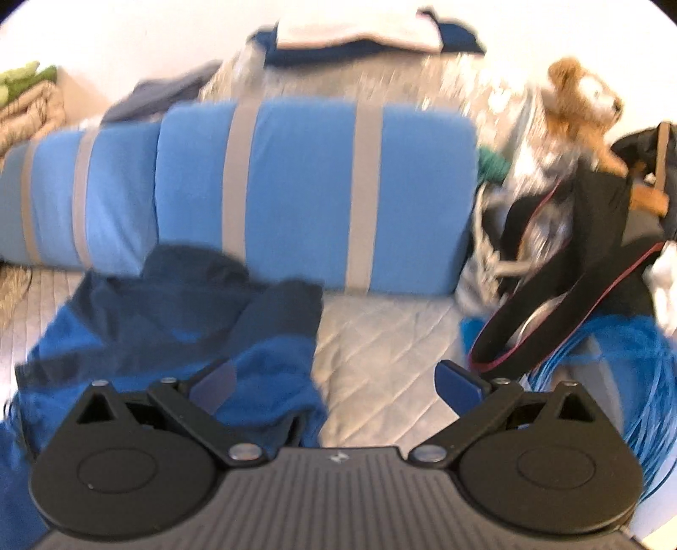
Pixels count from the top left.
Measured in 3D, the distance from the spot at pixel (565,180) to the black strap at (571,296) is 19.1cm.
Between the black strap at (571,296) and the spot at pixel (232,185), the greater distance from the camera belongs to the spot at pixel (232,185).
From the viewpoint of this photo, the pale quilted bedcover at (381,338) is 47.9cm away.
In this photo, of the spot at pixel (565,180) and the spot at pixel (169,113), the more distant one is the spot at pixel (169,113).
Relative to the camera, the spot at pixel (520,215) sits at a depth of 41.5cm.
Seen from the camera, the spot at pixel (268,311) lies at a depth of 42.5cm.
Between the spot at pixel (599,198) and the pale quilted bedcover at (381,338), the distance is 42.5cm.
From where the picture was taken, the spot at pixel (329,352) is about 45.5cm away.
